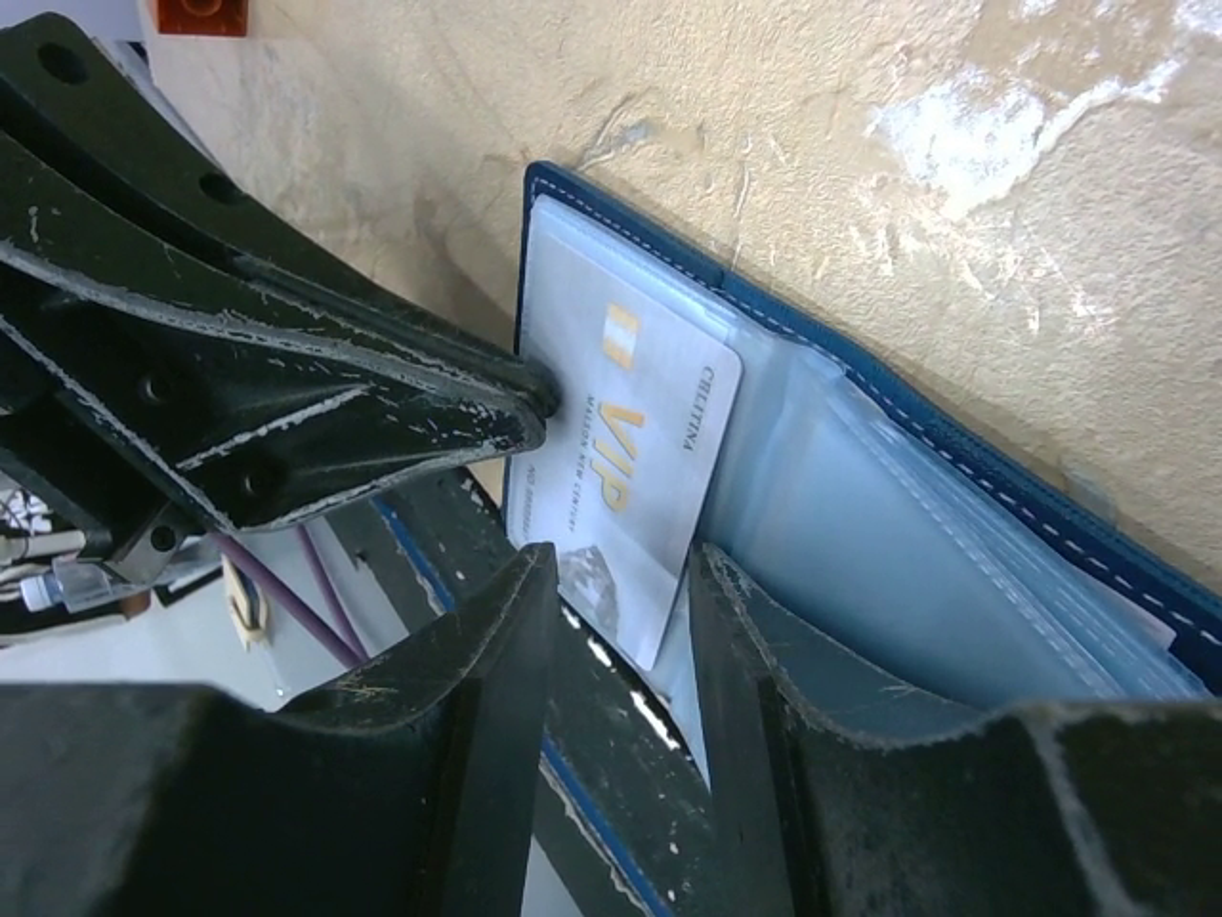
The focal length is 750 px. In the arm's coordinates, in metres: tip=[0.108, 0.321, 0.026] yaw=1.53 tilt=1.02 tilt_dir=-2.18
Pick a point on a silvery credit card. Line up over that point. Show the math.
Silvery credit card: pixel (613, 488)
Where the gripper would land: (648, 549)
Error right in the image: about -0.009 m
Error up in the image: about 0.011 m
Image right, in the arm's axes = (cos(yaw), sin(yaw)) = (cos(1.53), sin(1.53)) = (0.041, 0.999)
Image up, in the arm's axes = (-sin(yaw), cos(yaw)) = (-0.999, 0.041)
Move = error right * image right + error up * image up = -0.009 * (0.041, 0.999) + 0.011 * (-0.999, 0.041) = (-0.011, -0.009) m
Goal = tip + move = (0.108, 0.321) + (-0.011, -0.009) = (0.097, 0.312) m
Distance to move = sqrt((-0.011)^2 + (-0.009)^2) = 0.014 m
Lined up before moving (within 0.02 m)? 0.014 < 0.02, so yes
